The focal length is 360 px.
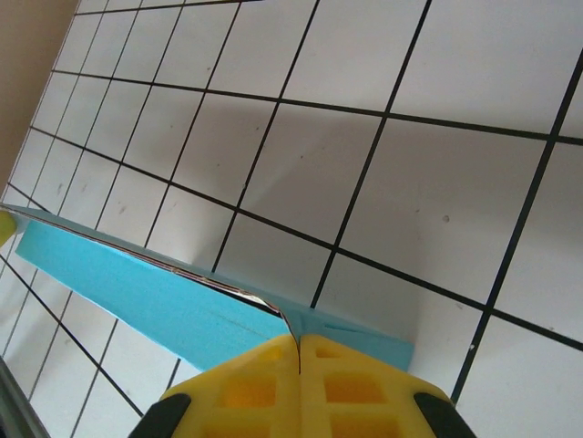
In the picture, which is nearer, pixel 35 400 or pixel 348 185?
pixel 348 185

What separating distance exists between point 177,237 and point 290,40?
0.678ft

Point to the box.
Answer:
(137, 278)

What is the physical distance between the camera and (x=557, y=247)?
18.4 cm

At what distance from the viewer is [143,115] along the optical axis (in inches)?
16.44

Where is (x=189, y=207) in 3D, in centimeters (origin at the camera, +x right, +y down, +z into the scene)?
(-9.7, -1.4, 34.1)

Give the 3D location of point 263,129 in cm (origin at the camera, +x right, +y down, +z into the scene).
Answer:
(-2.4, -8.1, 31.1)

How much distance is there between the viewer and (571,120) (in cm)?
19.2

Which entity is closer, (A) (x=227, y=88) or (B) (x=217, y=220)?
(B) (x=217, y=220)

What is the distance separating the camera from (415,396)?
0.201ft

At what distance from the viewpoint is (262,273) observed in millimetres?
280

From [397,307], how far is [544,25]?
188 mm

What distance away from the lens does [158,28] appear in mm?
440

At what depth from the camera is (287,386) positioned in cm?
6.6

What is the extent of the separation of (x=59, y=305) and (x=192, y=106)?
0.286 metres

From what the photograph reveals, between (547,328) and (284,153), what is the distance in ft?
0.680

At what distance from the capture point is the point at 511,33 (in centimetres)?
21.8

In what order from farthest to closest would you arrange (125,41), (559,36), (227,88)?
(125,41) > (227,88) > (559,36)
